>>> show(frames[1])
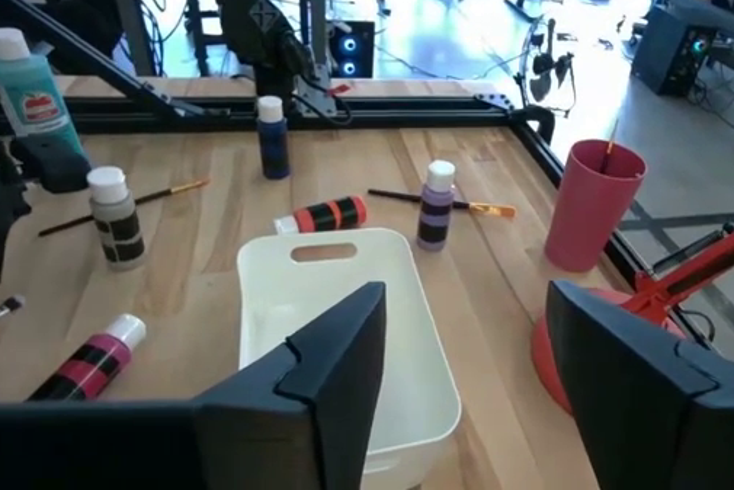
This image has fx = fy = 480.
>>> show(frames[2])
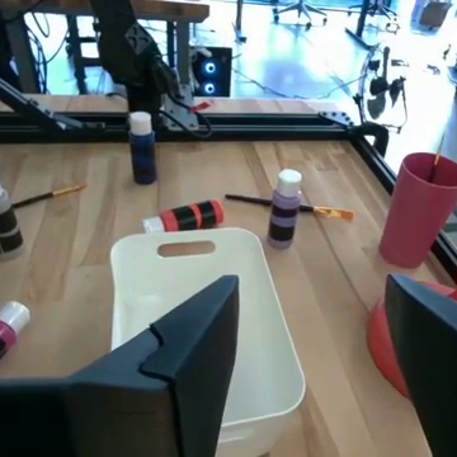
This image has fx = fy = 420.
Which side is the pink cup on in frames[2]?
right
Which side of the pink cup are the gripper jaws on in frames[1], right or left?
left
